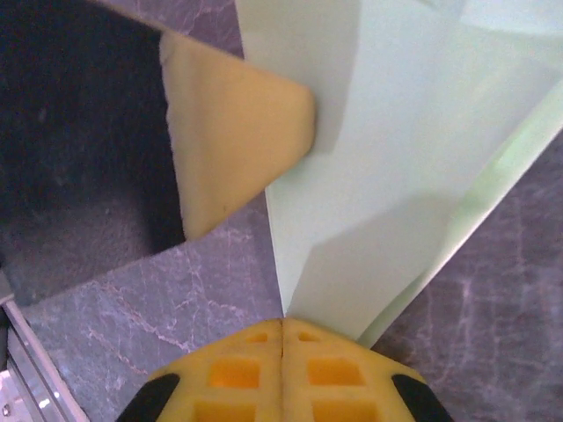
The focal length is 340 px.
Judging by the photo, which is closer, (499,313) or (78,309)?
(499,313)

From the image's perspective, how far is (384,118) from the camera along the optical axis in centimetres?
7.4

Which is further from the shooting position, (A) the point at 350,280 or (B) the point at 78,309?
(B) the point at 78,309

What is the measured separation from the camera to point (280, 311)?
9.6cm

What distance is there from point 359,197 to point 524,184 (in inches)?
1.24

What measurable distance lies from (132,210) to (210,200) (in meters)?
0.01

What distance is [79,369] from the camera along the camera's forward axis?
0.622ft

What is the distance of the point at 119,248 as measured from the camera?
0.06 metres

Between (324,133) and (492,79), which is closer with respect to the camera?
(492,79)

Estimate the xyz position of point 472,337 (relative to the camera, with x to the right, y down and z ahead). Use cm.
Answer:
(3.7, 2.5, 6.6)

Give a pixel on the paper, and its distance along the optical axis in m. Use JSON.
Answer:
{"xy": [396, 149], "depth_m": 0.073}

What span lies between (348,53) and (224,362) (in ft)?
0.24

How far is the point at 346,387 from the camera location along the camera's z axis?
0.06 meters

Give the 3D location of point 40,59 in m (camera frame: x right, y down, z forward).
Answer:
(-0.034, -0.021, 0.048)

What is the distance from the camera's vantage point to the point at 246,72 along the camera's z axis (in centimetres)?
6.2

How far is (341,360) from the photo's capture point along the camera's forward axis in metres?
0.07

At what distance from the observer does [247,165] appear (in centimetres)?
6.7

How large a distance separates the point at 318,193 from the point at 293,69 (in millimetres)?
32
